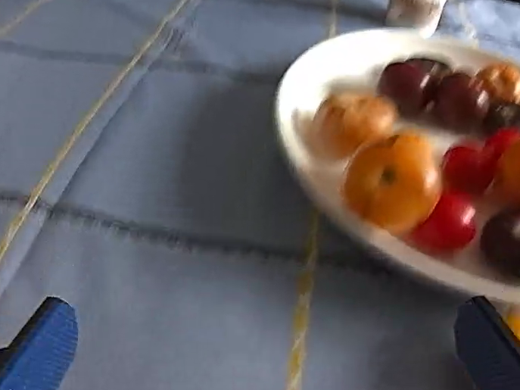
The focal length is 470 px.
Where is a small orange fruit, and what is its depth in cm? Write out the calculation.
Position in the image: (391, 182)
Opposite edges: (376, 141), (407, 230)
Apparent size = sqrt((407 - 376)^2 + (230 - 141)^2) = 94 px
Actual size: about 4.1 cm
Distance = focal length * actual size / apparent size = 470 * 4.1 / 94 = 20.5 cm
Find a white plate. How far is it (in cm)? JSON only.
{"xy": [353, 58], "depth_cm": 33.4}
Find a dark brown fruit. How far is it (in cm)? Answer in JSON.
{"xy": [513, 236], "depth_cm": 21.0}
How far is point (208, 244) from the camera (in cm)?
23.4
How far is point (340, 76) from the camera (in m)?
0.325
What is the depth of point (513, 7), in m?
0.528
